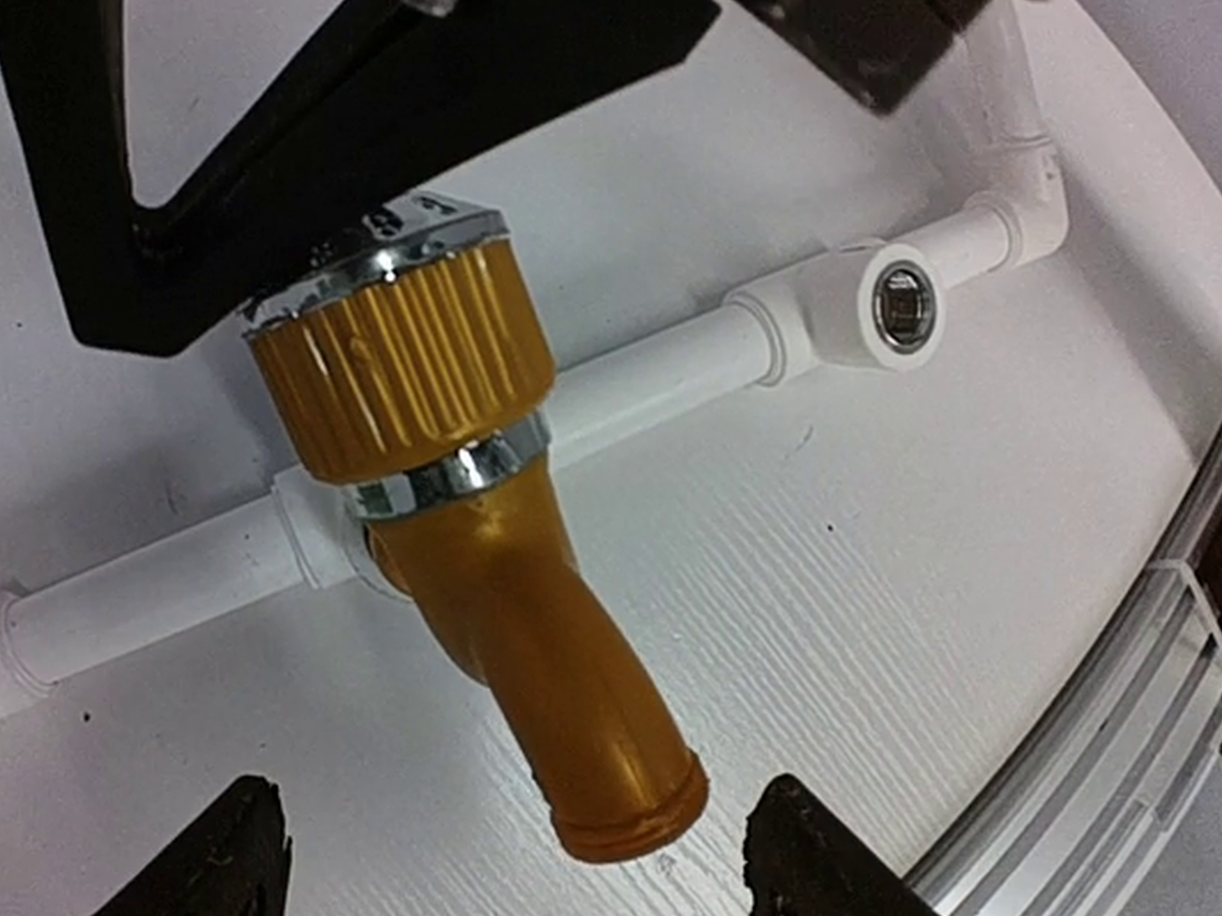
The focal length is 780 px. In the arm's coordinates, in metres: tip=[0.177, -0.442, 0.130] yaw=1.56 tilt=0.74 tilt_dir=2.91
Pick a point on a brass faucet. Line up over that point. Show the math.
Brass faucet: at (403, 360)
Going straight down, the gripper lands at: (528, 813)
Offset right in the image ≈ -0.018 m
Offset up in the image ≈ 0.055 m
Image right, in the arm's axes = (cos(yaw), sin(yaw)) = (cos(1.56), sin(1.56)) = (0.011, 1.000)
Image up, in the arm's axes = (-sin(yaw), cos(yaw)) = (-1.000, 0.011)
Move = offset right × image right + offset up × image up = -0.018 × (0.011, 1.000) + 0.055 × (-1.000, 0.011) = (-0.055, -0.017) m
New position = tip + move = (0.177, -0.442) + (-0.055, -0.017) = (0.122, -0.459) m
Distance to move = √((-0.055)² + (-0.017)²) = 0.058 m
Lined up to begin with (within 0.02 m)? 0.058 ≥ 0.02, so no
